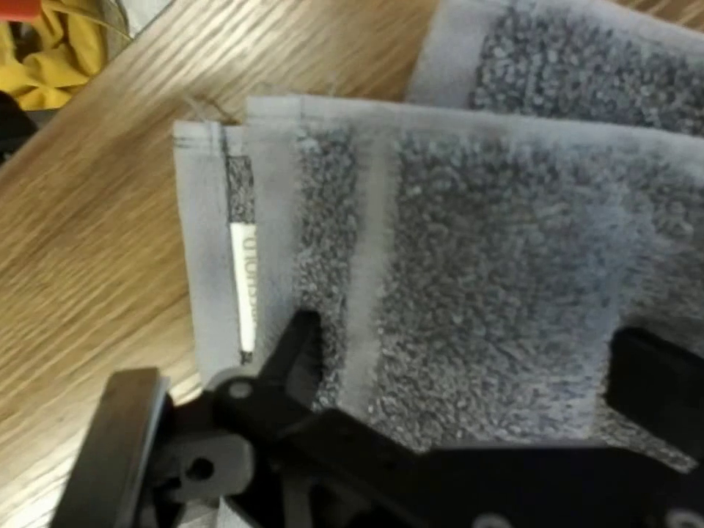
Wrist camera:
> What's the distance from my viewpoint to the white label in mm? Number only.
159
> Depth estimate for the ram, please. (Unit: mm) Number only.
Not in frame
